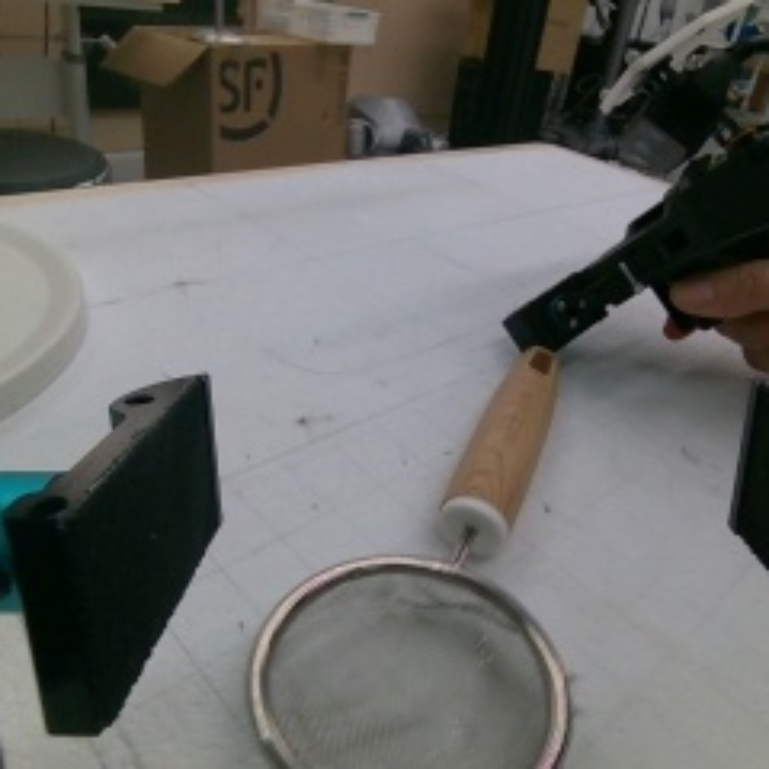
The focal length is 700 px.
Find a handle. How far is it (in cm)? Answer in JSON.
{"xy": [488, 488], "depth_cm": 20.5}
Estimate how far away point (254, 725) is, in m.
0.153
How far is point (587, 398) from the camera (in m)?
0.294
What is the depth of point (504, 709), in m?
0.166
